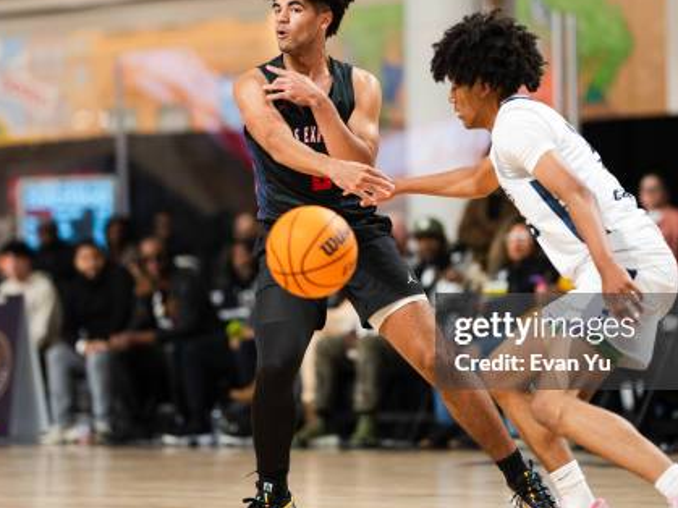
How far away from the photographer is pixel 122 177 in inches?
682

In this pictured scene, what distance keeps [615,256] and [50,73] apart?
13.3 metres

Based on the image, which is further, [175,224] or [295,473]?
[175,224]

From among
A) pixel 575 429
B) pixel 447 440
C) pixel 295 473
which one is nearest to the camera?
pixel 575 429

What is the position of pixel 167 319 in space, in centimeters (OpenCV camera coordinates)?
(-149, 57, 1538)

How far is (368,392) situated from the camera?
14186mm

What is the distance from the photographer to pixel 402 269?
6.85 m

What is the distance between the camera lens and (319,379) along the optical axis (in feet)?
47.6

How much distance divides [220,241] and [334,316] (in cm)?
306

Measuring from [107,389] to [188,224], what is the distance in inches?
102

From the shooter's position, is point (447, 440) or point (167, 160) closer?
point (447, 440)

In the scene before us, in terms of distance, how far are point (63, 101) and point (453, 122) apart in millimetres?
5015

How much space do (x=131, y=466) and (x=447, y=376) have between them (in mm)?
5923

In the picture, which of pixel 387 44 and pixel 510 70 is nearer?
pixel 510 70

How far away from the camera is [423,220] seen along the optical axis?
14511 millimetres

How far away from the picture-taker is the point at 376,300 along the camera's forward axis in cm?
680

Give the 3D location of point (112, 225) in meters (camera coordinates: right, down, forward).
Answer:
(-2.16, -0.27, 16.87)

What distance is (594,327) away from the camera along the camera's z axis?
6067 mm

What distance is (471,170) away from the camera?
672 centimetres

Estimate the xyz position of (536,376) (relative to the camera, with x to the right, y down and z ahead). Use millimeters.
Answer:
(704, 436, 6320)

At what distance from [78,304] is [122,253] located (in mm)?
854

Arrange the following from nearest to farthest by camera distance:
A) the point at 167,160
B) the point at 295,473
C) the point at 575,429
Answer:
the point at 575,429
the point at 295,473
the point at 167,160

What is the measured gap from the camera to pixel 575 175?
5974 mm
